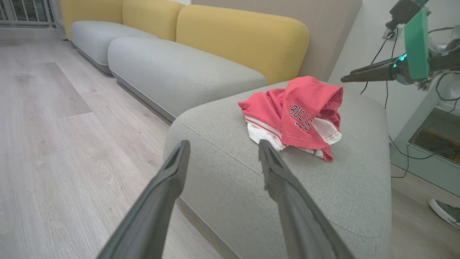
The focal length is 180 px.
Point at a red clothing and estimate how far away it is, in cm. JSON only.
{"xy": [288, 108], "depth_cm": 36.1}
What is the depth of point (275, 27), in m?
1.05
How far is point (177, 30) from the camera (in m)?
1.63
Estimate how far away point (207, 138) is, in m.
0.42
